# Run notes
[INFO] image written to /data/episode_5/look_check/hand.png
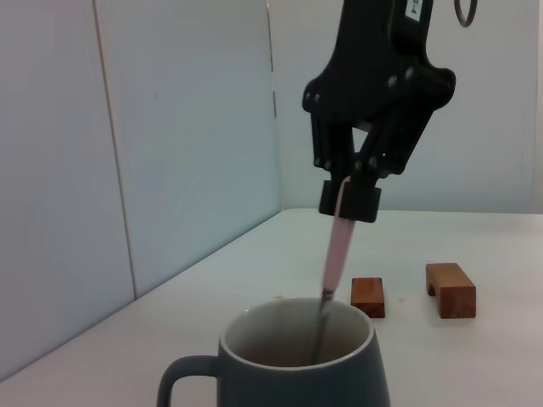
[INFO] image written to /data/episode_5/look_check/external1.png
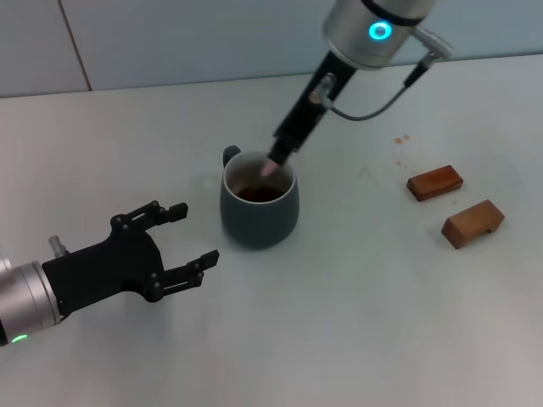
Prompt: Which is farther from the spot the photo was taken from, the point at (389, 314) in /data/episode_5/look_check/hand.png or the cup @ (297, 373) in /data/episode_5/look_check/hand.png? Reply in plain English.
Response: It would be the point at (389, 314) in /data/episode_5/look_check/hand.png.

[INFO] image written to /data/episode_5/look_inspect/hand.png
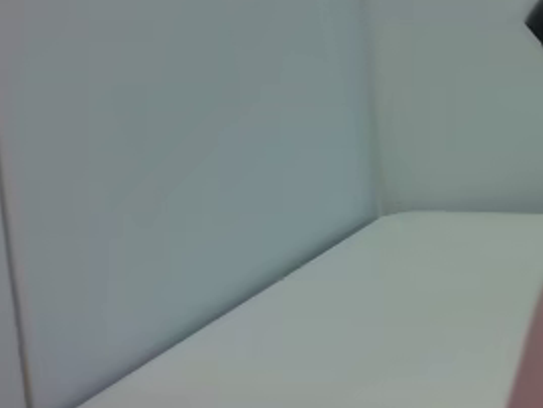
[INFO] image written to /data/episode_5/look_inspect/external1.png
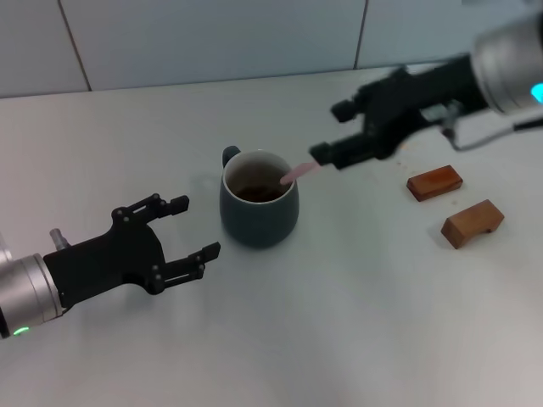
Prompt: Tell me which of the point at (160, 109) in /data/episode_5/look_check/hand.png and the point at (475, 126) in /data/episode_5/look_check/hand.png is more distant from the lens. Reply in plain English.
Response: The point at (475, 126) in /data/episode_5/look_check/hand.png, by depth.

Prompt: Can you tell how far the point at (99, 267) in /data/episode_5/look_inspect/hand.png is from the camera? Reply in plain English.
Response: It's 0.613 m away.

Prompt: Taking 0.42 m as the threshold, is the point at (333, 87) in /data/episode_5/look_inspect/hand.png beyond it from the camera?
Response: Yes.

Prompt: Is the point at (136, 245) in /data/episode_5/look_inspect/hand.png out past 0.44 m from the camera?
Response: Yes.

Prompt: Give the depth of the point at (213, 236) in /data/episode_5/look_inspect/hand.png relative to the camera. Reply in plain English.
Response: Maybe 0.705 m.

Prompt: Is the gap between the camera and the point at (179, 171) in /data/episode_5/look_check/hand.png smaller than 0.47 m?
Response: No.

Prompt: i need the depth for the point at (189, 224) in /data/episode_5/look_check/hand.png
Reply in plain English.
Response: I'd estimate 0.658 m.

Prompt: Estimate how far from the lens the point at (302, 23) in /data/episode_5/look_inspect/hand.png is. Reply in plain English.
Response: About 0.791 m.

